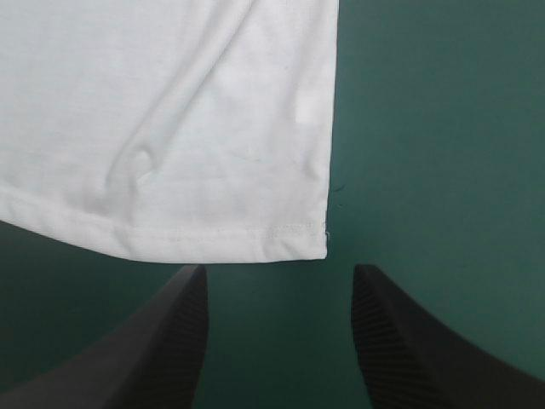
Operator: What depth would a depth sensor at the camera report for the point at <460, 277> in mm? Roughly is fine.
Robot: Around 258 mm.
Operator: Estimate the distance between the camera and the point at <266, 374>. I need it in mm. Roughly is fine.
Robot: Around 267 mm.
Operator: What depth would a depth sensor at the camera report for the point at <217, 27> in mm? Roughly is fine.
Robot: Around 269 mm.
